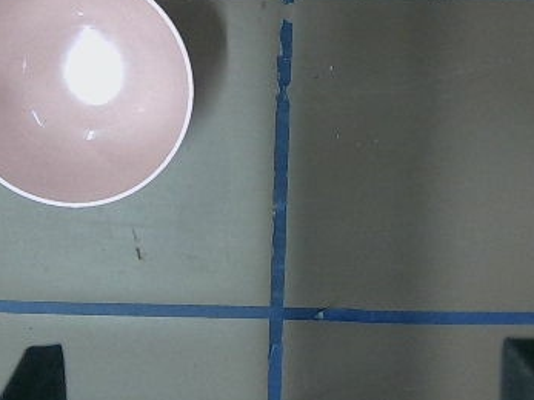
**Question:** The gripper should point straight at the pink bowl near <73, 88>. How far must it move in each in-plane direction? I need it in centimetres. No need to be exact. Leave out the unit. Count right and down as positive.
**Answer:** (-12, -3)

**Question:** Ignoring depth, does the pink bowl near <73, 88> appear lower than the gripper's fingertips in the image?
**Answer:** no

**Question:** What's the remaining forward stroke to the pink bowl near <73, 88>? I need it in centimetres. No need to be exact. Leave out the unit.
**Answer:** 34

